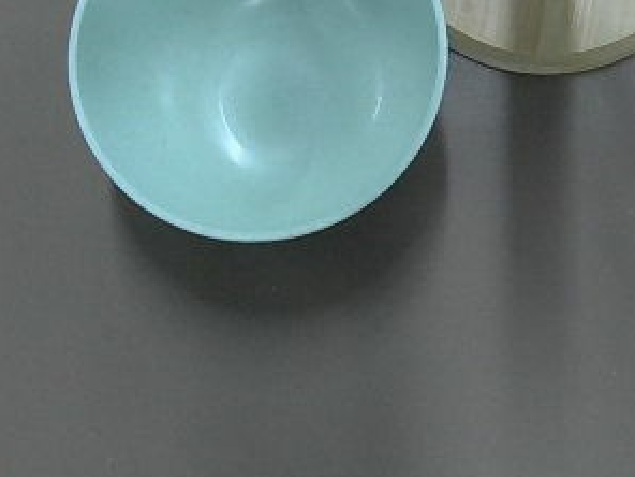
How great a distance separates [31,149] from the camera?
0.432m

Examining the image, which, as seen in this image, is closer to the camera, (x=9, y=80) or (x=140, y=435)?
(x=140, y=435)

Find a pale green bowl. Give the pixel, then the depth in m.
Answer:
[258,52], 0.410 m

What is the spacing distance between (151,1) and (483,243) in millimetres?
158

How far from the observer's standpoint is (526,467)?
381mm

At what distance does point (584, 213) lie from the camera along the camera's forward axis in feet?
1.278

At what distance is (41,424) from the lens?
0.416 m

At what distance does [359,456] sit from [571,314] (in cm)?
10.1

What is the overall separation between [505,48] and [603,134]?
53 mm

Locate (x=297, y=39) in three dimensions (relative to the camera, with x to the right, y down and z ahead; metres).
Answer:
(-0.008, -0.080, 0.408)

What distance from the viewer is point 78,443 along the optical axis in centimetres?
41.2

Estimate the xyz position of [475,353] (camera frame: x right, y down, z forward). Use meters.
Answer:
(0.062, 0.046, 0.390)

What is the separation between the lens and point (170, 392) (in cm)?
40.8

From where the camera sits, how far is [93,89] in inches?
14.75

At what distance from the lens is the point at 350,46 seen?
399 millimetres

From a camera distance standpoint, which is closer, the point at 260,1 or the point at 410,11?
the point at 410,11

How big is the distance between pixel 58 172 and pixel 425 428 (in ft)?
0.602
